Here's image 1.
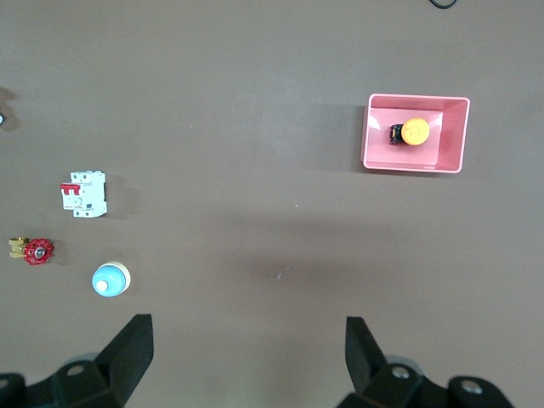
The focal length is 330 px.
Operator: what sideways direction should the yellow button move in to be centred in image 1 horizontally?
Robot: left
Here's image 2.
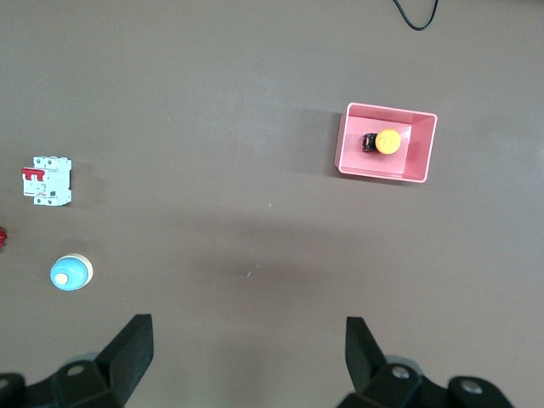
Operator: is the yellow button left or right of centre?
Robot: right
